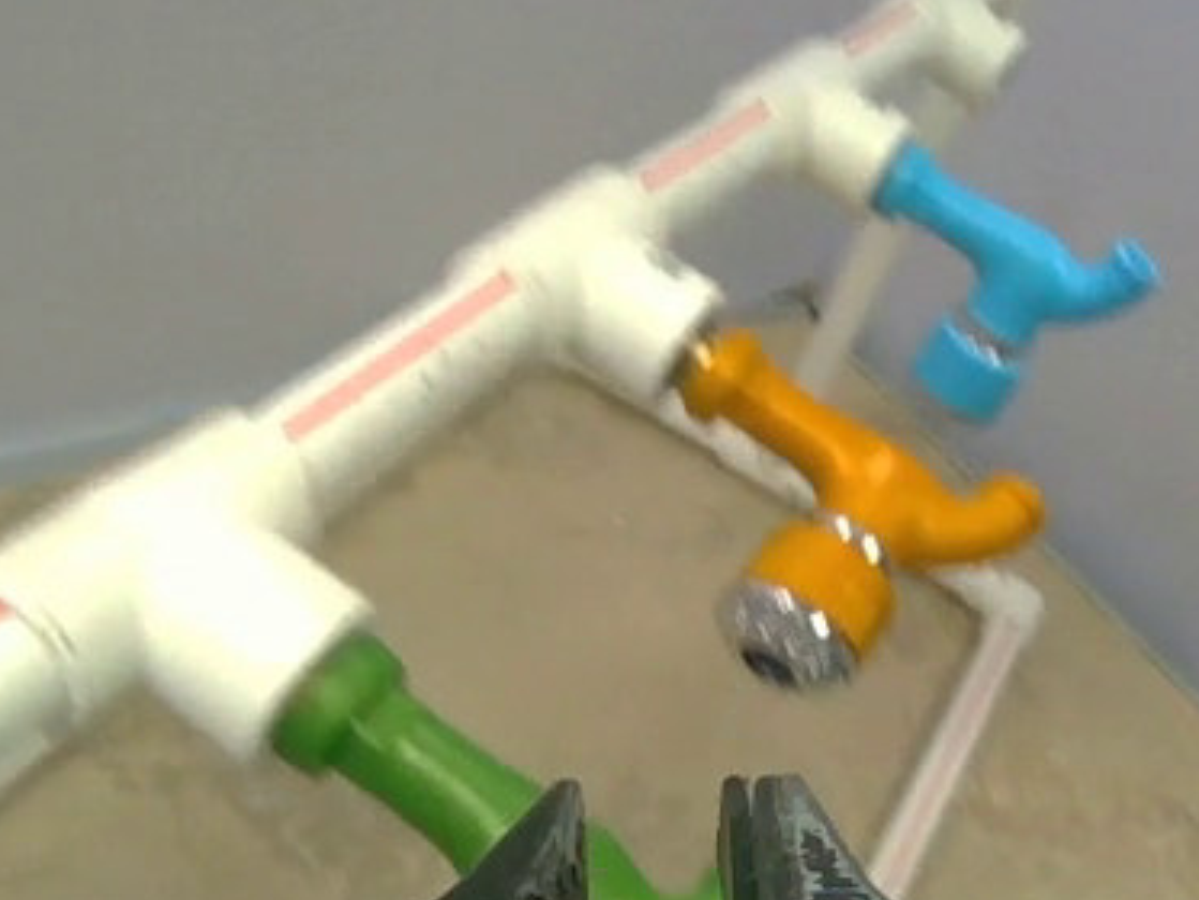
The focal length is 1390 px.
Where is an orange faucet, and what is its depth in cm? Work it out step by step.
Position in the image: (892, 525)
Opposite edges: (745, 665), (870, 429)
Size in the image = √((870 - 745)² + (665 - 429)²) = 267 px
True size ≈ 6.9 cm
Depth = focal length × true size / size in the image = 1390 × 6.9 / 267 = 35.9 cm
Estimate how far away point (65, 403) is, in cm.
76.0
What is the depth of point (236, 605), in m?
0.239
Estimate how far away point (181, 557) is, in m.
0.240
